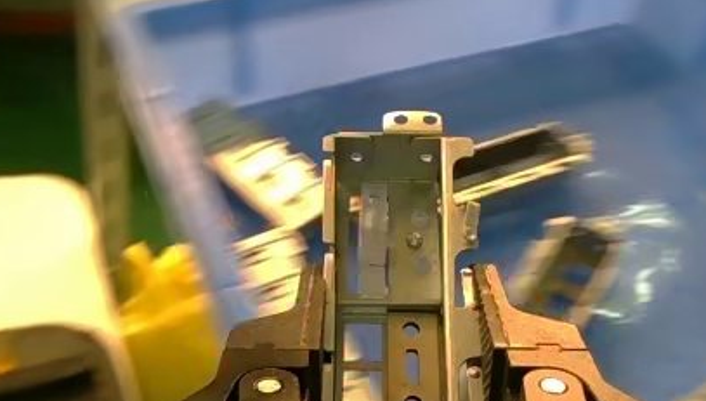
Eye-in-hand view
Q1. I'm checking: the spot at pixel x=51, y=98 further than 140 centimetres from the camera?
1. No
2. Yes
A1. 2.

Q2. I'm checking: the spot at pixel x=240, y=47 further than 96 centimetres from the camera?
1. No
2. Yes
A2. 1.

Q3. I'm checking: the spot at pixel x=18, y=365 further than 130 centimetres from the camera?
1. Yes
2. No
A3. 2.

